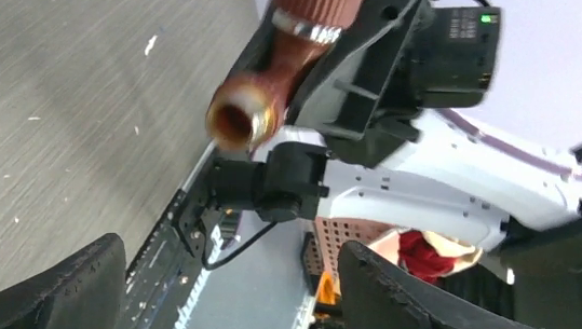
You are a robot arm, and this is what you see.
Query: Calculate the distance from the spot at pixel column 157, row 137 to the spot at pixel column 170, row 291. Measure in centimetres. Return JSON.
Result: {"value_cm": 17.3}
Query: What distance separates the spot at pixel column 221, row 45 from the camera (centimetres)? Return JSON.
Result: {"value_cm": 61.3}
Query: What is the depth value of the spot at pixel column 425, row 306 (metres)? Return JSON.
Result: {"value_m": 0.090}
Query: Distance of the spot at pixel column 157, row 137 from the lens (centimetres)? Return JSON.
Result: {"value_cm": 48.0}
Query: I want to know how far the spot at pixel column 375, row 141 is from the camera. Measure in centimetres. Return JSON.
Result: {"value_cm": 38.2}
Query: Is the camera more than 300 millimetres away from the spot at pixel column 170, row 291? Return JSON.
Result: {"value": true}
